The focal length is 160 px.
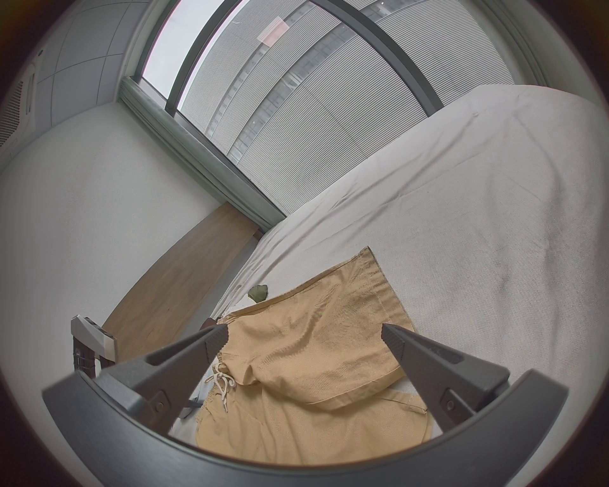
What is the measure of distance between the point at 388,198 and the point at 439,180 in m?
0.14

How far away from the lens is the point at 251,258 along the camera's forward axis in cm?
115.5

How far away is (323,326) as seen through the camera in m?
0.25

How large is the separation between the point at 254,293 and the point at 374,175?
616mm

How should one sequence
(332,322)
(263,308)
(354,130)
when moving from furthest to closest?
(354,130), (263,308), (332,322)

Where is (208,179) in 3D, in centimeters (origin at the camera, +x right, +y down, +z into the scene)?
(-82.3, -55.7, 124.1)

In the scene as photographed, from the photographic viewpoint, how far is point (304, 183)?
1.23 metres

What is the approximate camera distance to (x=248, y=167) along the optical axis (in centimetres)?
127.9

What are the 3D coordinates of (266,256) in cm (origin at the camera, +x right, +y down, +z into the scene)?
(-19.8, 6.6, 86.8)

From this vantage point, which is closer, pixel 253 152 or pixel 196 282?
pixel 196 282

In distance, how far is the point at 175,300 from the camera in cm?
80.2

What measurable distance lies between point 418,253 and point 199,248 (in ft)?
4.07

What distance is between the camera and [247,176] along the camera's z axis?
133.8 centimetres

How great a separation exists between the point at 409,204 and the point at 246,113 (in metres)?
1.31

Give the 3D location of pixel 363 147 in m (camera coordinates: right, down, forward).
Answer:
(0.393, -0.641, 0.955)

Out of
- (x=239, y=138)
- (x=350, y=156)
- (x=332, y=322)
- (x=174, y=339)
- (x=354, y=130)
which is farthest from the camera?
(x=239, y=138)

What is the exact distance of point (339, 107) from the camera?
2.775 ft

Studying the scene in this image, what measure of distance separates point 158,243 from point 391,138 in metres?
1.71

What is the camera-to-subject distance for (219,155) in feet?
4.10

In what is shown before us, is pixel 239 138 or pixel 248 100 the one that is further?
pixel 239 138

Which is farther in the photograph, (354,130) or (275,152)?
(275,152)

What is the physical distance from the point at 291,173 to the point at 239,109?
668 millimetres

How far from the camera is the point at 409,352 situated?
0.200 ft
